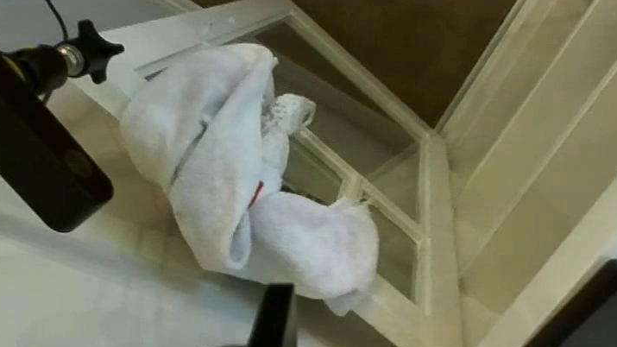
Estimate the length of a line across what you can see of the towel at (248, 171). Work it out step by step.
Real size ≈ 28.3 cm
Opposite edges: (177, 60), (338, 312)
Size in pixels = √((338 − 177)² + (312 − 60)²) = 299 px
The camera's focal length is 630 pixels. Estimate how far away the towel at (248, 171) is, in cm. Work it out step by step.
Distance = focal length × real size / size in pixels = 630 × 28.3 / 299 = 59.6 cm
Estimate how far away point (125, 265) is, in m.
0.592
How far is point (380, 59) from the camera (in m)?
1.466
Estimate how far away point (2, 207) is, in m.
0.567
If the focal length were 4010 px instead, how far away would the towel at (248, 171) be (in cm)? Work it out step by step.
Distance = focal length × real size / size in pixels = 4010 × 28.3 / 299 = 379.5 cm
